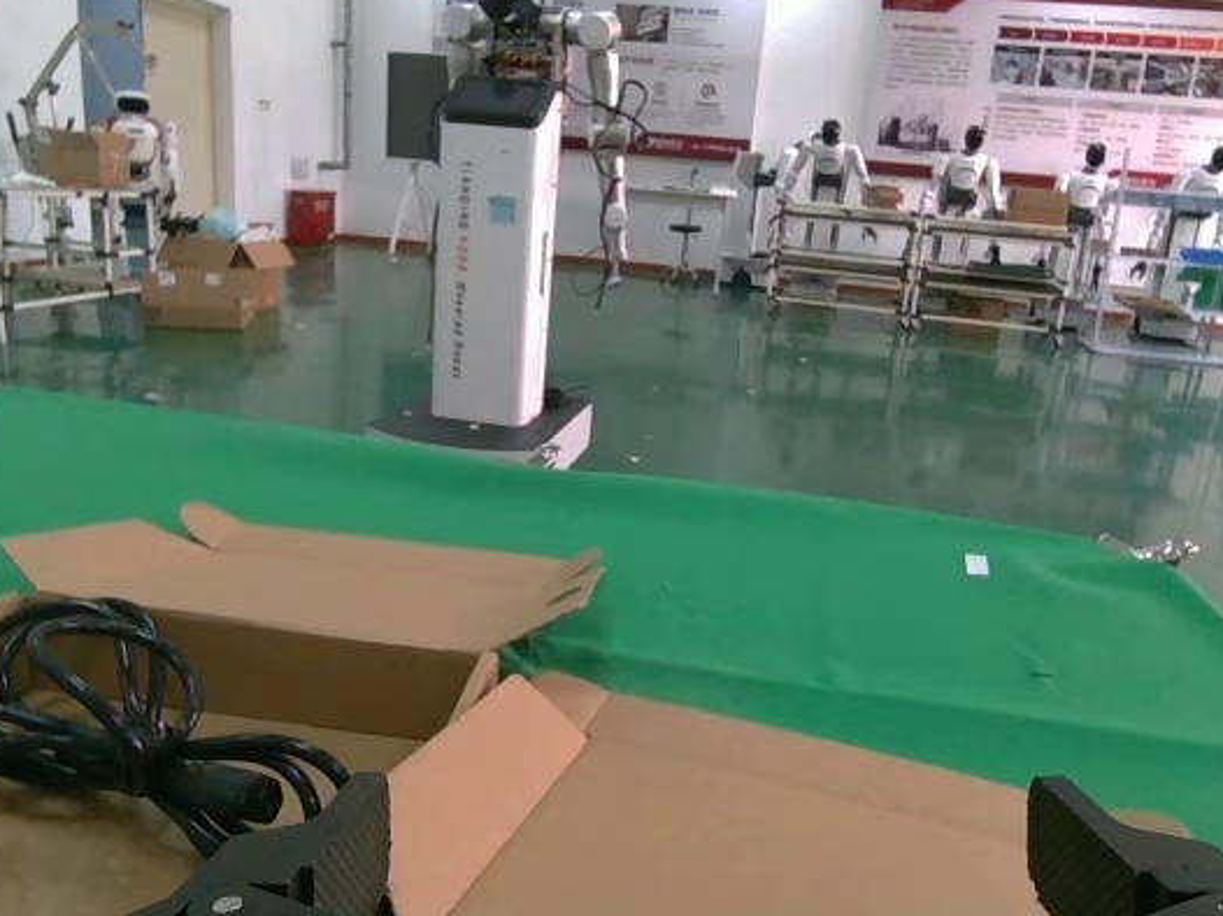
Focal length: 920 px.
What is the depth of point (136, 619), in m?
0.434
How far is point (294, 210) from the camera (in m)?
6.790
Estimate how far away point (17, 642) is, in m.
0.419
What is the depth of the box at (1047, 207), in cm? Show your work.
Real size ≈ 35.1 cm
Edges: (1011, 203), (1068, 210)
Apparent size = √((1068 − 1011)² + (210 − 203)²) = 57 px
Depth = focal length × real size ÷ apparent size = 920 × 35.1 ÷ 57 = 566.5 cm
